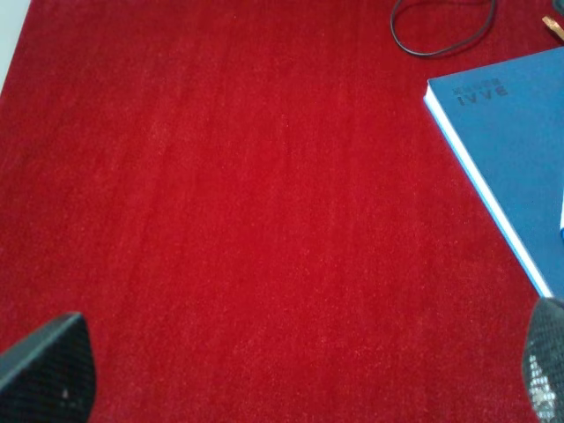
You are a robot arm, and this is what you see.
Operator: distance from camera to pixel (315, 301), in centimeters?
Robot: 36.3
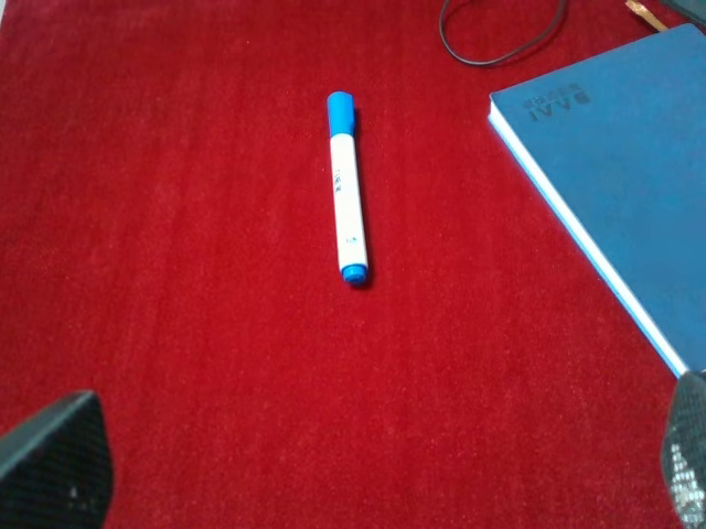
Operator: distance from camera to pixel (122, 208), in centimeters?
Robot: 44.1
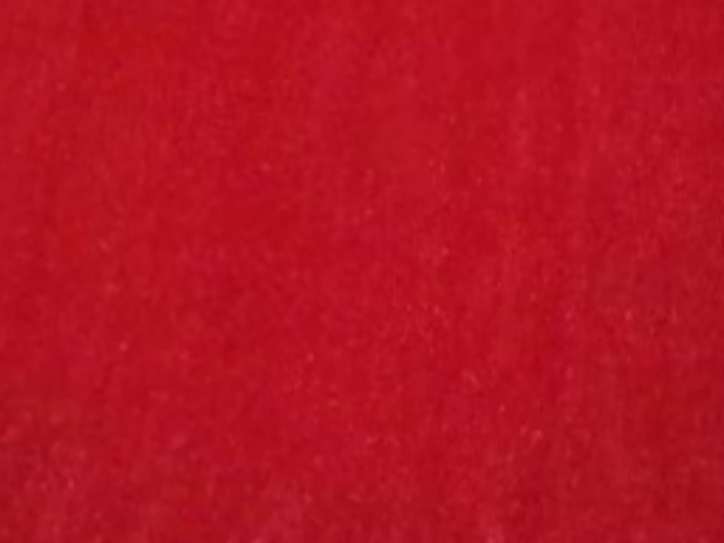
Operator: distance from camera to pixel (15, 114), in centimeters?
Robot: 40.3
